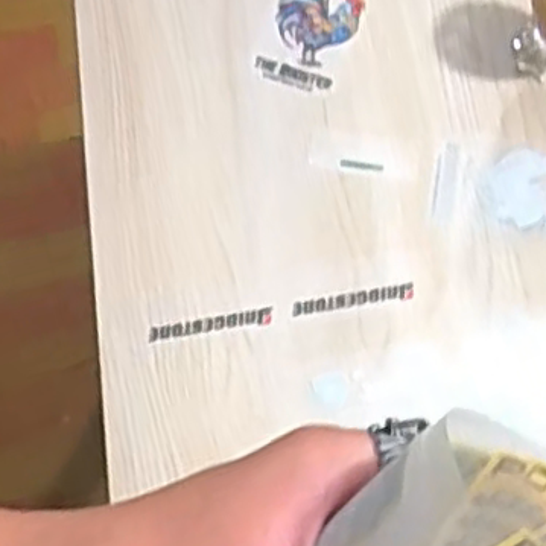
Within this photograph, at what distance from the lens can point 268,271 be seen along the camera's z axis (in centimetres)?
70.7

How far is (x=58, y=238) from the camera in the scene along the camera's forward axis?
1.525 m

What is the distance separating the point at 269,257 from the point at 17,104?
1233mm

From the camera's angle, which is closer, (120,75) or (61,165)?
(120,75)

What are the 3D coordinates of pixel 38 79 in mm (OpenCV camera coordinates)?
(-451, -372, 1785)

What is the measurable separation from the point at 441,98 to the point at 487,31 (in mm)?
78

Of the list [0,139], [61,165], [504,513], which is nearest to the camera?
[504,513]

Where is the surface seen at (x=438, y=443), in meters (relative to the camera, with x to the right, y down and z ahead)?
(0.038, 0.039, 0.204)

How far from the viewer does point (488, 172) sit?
731mm

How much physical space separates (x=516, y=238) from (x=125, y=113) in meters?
0.340

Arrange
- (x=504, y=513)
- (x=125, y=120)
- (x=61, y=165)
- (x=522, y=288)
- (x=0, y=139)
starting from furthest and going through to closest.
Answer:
1. (x=0, y=139)
2. (x=61, y=165)
3. (x=125, y=120)
4. (x=522, y=288)
5. (x=504, y=513)

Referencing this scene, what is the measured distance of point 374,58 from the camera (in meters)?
0.780

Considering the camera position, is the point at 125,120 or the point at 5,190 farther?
the point at 5,190

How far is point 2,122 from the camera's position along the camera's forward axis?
1810 mm

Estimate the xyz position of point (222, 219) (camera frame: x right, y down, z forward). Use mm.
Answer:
(-40, -43, 733)

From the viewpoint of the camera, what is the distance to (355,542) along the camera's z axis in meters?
0.203

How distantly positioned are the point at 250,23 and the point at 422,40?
0.150 m

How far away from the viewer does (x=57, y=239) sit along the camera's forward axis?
1.527 m

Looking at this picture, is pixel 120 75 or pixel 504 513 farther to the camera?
pixel 120 75

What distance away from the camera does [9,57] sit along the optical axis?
71.07 inches

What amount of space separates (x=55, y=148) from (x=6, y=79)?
333 millimetres

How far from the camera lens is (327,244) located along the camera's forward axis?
709mm

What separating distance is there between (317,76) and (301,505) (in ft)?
1.969
